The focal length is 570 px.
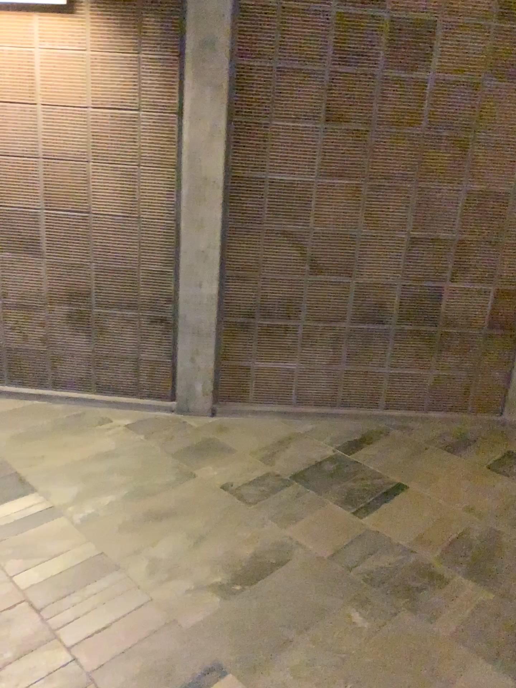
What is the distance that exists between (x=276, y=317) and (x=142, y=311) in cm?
73

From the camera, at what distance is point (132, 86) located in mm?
2760

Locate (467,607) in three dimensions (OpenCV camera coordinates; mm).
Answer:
(714, 918, 1938)

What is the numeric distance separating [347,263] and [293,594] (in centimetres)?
170

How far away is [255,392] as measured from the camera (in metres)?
3.22

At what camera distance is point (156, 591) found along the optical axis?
6.21ft

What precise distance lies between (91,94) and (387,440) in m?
2.32

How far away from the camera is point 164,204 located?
9.58 ft

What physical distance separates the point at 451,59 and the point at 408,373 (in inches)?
63.7

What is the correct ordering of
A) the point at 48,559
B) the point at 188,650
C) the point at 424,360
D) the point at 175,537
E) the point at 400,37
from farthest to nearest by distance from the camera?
the point at 424,360, the point at 400,37, the point at 175,537, the point at 48,559, the point at 188,650

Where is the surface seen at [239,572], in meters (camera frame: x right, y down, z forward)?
(-0.06, 0.83, 2.01)

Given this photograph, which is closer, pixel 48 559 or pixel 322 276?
pixel 48 559

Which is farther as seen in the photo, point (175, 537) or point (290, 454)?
point (290, 454)

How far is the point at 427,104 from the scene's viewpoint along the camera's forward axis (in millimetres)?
2801

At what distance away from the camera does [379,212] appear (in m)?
2.95

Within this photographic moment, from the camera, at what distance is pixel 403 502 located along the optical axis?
2.52 meters

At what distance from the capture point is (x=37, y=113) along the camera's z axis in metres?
2.83

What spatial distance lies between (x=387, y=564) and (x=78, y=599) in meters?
1.09

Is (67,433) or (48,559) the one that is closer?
(48,559)

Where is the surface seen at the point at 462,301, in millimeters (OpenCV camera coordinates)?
(1119, -193, 3115)

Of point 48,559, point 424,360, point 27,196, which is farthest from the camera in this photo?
point 424,360

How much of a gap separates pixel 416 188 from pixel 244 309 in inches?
42.6

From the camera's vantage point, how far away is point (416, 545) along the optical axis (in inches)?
88.1
